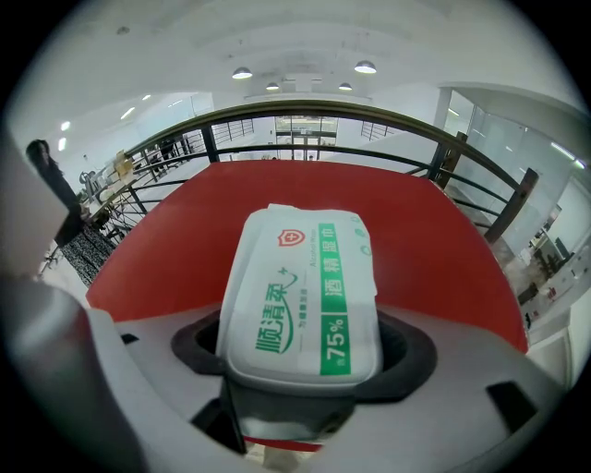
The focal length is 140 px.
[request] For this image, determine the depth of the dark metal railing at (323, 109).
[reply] 20.9 inches.
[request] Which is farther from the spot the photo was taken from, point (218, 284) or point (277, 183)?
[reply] Point (277, 183).
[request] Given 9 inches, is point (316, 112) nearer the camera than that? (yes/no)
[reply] No.
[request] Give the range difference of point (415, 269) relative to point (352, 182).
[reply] -9.8 inches.
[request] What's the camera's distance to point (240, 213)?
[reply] 13.4 inches.
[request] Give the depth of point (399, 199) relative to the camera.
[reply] 15.7 inches.
